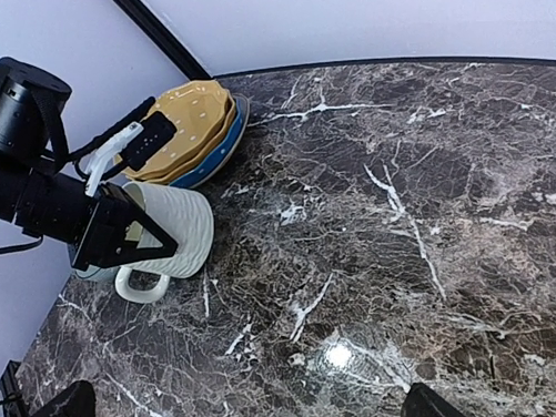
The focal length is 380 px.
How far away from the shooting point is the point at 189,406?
0.33 meters

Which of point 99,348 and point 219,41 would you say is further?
point 219,41

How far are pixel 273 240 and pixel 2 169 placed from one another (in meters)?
0.27

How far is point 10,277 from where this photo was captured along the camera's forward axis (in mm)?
572

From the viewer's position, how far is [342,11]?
1.517ft

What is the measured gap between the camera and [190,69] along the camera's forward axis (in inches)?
29.89

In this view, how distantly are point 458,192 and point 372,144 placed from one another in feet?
0.39

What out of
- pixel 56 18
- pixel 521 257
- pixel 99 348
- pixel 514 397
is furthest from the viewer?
pixel 56 18

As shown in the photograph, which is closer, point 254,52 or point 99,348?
point 99,348

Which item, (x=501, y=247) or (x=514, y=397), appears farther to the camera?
(x=501, y=247)

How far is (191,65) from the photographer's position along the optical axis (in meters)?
0.76

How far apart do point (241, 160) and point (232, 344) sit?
0.26 meters

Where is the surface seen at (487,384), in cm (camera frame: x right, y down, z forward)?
(14.8, 12.0, 21.8)

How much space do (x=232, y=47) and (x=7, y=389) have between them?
78.3cm

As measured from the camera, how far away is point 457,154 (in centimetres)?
33.5

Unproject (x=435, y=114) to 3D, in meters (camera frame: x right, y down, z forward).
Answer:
(0.169, -0.099, 0.375)

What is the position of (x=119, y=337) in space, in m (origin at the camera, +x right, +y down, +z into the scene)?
(-0.205, 0.169, 0.445)

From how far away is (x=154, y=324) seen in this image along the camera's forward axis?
0.42 metres

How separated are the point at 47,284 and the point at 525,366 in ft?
2.44

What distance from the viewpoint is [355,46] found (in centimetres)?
50.9

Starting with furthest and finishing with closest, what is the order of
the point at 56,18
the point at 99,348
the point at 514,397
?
1. the point at 56,18
2. the point at 99,348
3. the point at 514,397

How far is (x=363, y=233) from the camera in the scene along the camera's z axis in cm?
34.6

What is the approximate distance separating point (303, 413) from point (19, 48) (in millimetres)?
695
